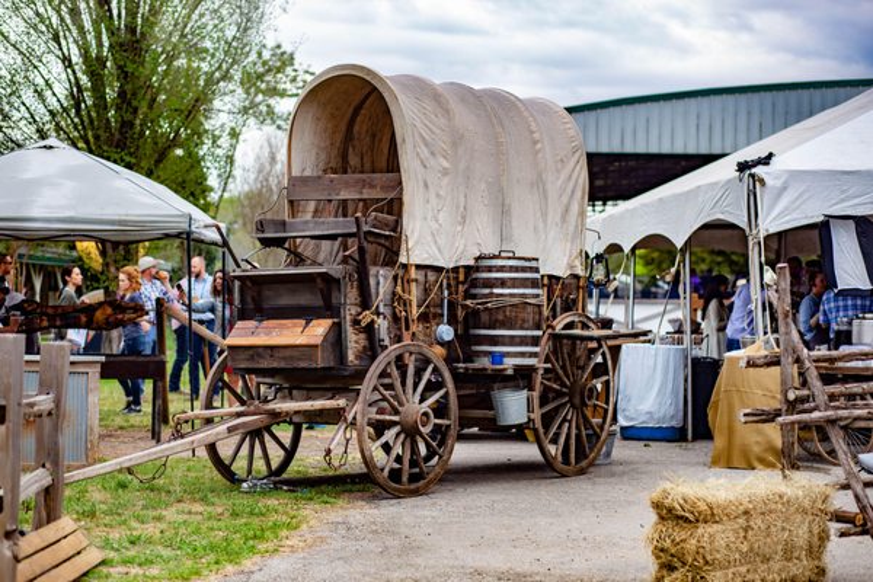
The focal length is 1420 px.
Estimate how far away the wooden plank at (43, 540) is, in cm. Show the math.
Edges: (15, 551), (74, 521)
Real span ~ 34.7 cm
Apparent span = sqrt((74 - 15)**2 + (551 - 521)**2) = 66 px
Depth = focal length * real span / apparent span = 1420 * 34.7 / 66 = 746.6 cm
